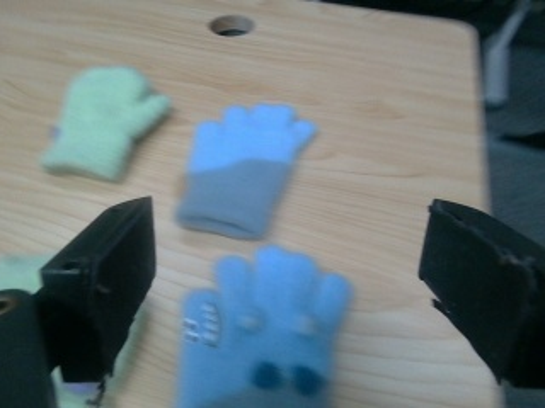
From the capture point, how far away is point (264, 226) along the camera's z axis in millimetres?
220

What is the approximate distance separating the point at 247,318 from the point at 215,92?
0.21 meters

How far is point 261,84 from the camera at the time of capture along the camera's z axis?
1.096 feet

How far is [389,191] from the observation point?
0.851 ft

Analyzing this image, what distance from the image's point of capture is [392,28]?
1.318ft

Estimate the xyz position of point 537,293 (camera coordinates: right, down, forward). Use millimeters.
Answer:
(44, 15, 64)

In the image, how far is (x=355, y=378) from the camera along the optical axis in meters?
0.18

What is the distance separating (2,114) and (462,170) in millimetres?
370

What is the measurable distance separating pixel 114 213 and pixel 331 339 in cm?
14.1

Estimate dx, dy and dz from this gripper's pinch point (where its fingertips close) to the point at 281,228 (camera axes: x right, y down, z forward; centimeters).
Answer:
(0.3, 0.9, 12.4)

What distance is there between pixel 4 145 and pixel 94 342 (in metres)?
0.29

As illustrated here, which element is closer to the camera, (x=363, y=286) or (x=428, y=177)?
(x=363, y=286)

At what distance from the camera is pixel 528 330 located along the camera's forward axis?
0.218 feet

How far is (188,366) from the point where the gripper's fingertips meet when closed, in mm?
105

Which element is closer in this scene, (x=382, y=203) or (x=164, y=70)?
(x=382, y=203)

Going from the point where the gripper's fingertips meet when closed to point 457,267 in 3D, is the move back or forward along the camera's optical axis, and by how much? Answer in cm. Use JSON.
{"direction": "back", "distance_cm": 3.0}

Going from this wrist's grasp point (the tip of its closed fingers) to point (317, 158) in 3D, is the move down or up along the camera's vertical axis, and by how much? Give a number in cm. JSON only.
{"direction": "up", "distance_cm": 4.0}

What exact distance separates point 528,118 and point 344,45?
1129mm

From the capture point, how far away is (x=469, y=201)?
25.6 centimetres

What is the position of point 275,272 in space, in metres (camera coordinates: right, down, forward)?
(0.001, 0.039, 0.209)

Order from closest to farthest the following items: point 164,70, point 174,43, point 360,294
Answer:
1. point 360,294
2. point 164,70
3. point 174,43

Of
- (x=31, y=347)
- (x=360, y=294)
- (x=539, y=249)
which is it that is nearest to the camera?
(x=31, y=347)

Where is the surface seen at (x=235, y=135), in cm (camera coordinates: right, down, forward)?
(-2.8, -5.2, 27.7)

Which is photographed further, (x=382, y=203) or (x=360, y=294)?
(x=382, y=203)

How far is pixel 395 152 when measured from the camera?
0.28m

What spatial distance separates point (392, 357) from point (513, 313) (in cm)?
13.7

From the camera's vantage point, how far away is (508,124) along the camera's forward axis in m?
1.20
